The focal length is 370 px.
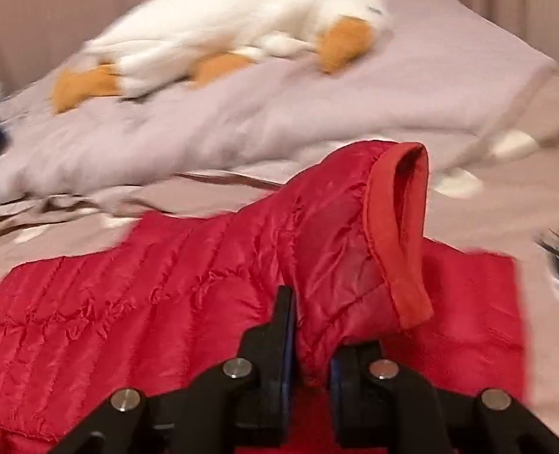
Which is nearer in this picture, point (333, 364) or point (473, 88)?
point (333, 364)

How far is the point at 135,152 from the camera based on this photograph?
43.6 centimetres

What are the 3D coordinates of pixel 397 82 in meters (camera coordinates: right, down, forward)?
(0.162, -0.201, 0.460)

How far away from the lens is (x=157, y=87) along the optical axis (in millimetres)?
602

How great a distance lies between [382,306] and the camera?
8.4 cm

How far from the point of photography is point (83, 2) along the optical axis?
1.024 metres

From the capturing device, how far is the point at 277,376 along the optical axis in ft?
0.256

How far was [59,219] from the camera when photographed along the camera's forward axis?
1.539ft

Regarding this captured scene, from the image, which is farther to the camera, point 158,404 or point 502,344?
point 502,344

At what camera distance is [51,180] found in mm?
483

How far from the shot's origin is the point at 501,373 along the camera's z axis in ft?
0.573

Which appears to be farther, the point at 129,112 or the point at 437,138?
the point at 129,112

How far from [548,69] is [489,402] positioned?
0.545 metres

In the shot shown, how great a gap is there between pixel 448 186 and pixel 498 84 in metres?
0.197

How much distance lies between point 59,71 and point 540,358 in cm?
143.1

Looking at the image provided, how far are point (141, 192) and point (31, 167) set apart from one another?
0.872 ft

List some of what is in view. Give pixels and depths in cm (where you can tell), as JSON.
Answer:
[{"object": "sleeve", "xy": [347, 258]}, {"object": "lilac quilt", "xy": [252, 116], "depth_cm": 44.4}, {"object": "white plush goose", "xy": [241, 21], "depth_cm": 53.8}]

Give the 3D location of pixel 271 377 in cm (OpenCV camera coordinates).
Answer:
(-0.2, 3.4, 7.8)
